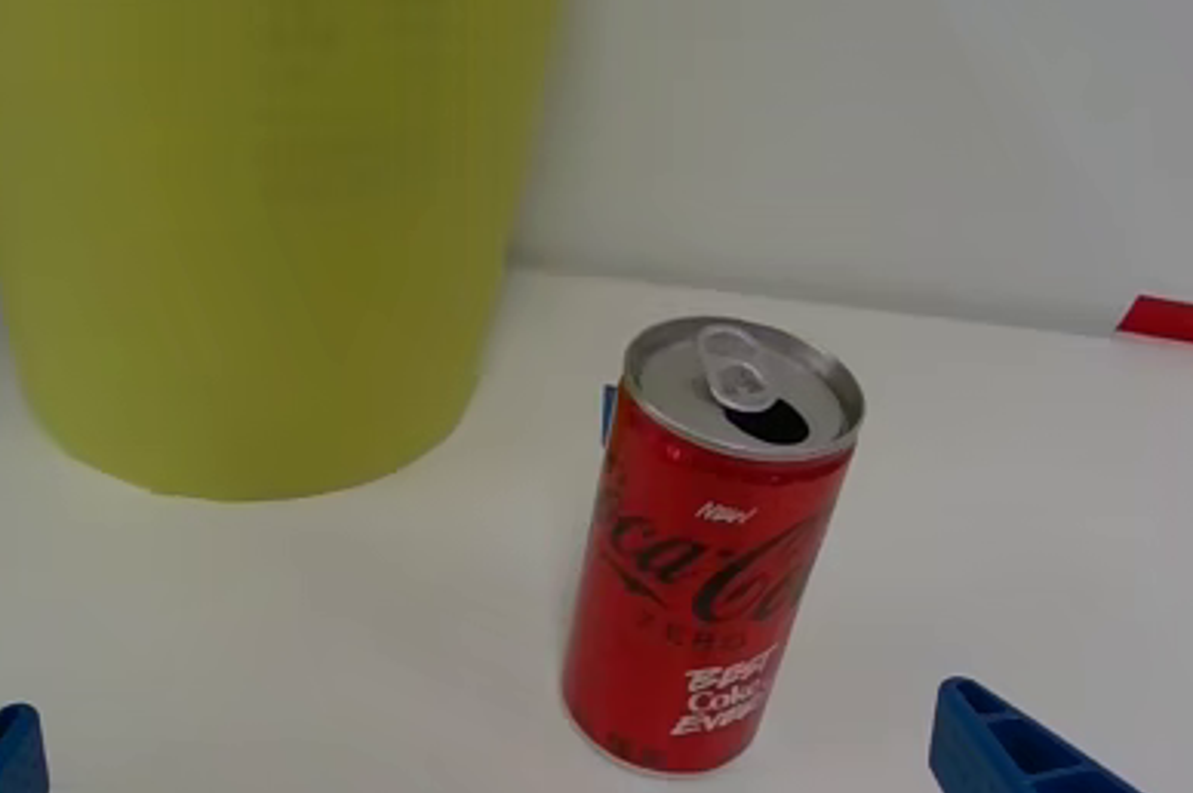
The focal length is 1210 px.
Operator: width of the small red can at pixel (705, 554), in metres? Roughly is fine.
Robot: Around 0.05 metres across.
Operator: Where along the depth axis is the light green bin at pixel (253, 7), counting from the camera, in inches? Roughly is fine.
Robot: That's 11 inches.
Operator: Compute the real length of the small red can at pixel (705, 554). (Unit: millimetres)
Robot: close to 112 millimetres
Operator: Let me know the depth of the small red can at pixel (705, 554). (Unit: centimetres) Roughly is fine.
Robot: It's 25 centimetres away.
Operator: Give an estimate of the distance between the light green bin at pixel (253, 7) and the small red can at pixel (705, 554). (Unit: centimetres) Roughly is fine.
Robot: 16 centimetres or so.
